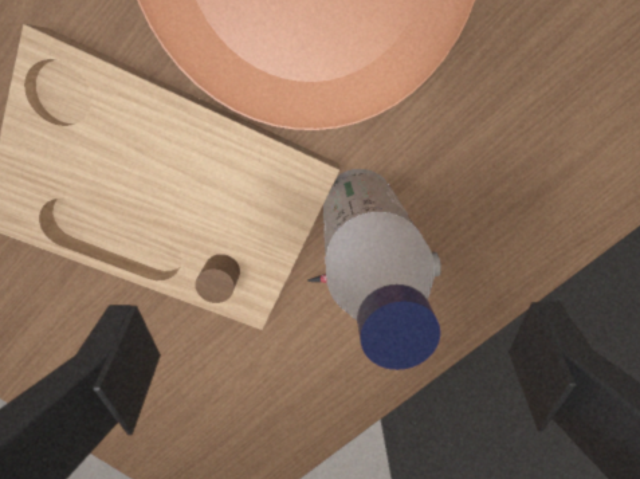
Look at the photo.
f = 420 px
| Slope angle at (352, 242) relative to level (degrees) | 69 deg |
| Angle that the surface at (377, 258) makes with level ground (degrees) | 68 deg |
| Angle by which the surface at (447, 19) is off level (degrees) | 26 deg |
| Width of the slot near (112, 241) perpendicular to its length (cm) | 4 centimeters |
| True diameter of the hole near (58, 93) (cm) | 4 centimeters |
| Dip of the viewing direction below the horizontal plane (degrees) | 68 deg |
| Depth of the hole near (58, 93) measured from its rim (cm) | 1 centimeter |
